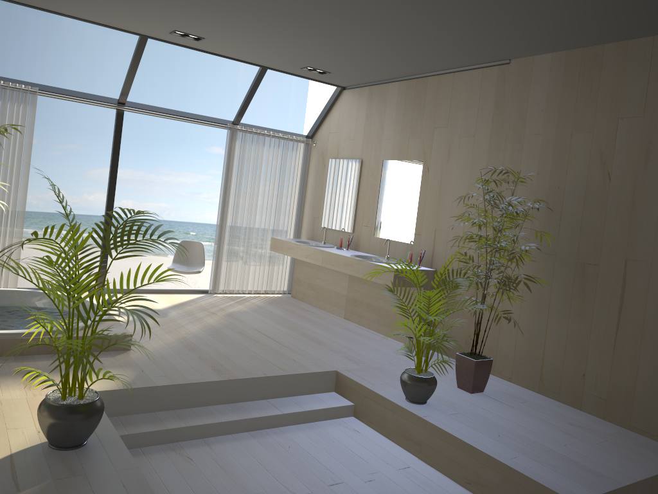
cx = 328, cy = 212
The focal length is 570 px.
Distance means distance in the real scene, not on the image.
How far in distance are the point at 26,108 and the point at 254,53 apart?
91.7 inches

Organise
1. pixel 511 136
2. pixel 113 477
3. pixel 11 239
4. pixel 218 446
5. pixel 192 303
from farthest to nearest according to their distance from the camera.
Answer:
pixel 192 303 > pixel 11 239 > pixel 511 136 > pixel 218 446 > pixel 113 477

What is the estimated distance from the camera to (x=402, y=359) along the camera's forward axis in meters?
5.07

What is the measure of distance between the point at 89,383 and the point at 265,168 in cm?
404

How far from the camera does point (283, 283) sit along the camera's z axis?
295 inches

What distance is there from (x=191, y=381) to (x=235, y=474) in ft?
2.77

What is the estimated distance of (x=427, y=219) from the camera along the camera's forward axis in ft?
18.8

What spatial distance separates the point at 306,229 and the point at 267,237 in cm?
57

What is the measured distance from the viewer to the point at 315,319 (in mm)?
6311

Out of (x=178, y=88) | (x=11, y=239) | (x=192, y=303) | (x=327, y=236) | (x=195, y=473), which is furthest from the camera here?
(x=178, y=88)

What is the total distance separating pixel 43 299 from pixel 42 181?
1114cm

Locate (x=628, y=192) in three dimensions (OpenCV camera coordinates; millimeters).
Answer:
(2144, -145, 4077)

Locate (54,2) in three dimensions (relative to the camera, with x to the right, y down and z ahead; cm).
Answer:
(-239, -183, 497)

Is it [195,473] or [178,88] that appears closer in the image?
[195,473]

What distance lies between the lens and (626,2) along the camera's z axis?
3495 millimetres

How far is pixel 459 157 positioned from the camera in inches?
214

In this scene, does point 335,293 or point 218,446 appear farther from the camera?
point 335,293

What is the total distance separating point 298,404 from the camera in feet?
13.6

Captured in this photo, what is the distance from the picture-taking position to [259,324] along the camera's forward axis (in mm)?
5746

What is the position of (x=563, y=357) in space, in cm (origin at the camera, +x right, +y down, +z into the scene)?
(181, 112, 438)

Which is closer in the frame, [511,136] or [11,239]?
[511,136]

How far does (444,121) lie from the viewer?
5.64 meters

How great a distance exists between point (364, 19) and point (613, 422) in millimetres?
3472
